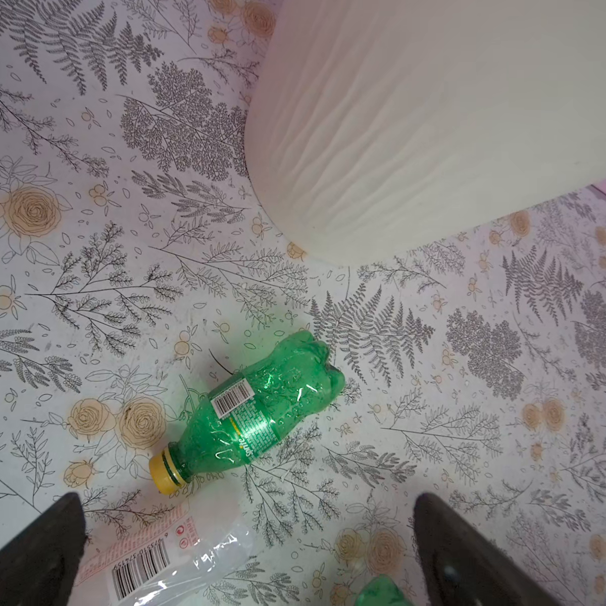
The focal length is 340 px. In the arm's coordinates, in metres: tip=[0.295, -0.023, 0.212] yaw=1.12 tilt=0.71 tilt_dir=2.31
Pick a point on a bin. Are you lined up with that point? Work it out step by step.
Bin: at (437, 120)
Spot straight below the gripper: (175, 430)
Offset right in the image ≈ 0.099 m
Offset up in the image ≈ 0.150 m
Image right, in the arm's axes = (cos(yaw), sin(yaw)) = (cos(1.12), sin(1.12)) = (0.436, 0.900)
Image up, in the arm's axes = (-sin(yaw), cos(yaw)) = (-0.900, 0.436)
Move = offset right * image right + offset up * image up = 0.099 * (0.436, 0.900) + 0.150 * (-0.900, 0.436) = (-0.092, 0.155) m
Goal = tip + move = (0.295, -0.023) + (-0.092, 0.155) = (0.203, 0.132) m
Distance to move = sqrt((-0.092)^2 + 0.155^2) = 0.180 m
Lined up (within 0.02 m)? 0.180 >= 0.02, so no
